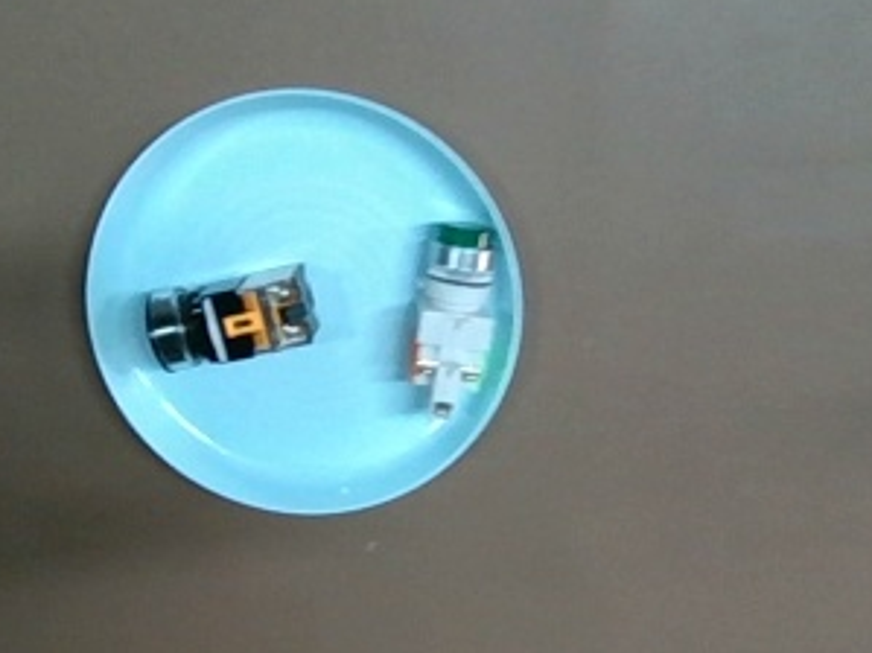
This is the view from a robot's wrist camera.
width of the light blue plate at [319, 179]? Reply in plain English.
About 187 millimetres.
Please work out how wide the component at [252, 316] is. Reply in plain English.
Somewhere near 32 millimetres.
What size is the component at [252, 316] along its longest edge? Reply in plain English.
Best guess, 69 millimetres.
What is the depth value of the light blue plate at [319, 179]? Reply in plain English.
Maybe 478 millimetres.
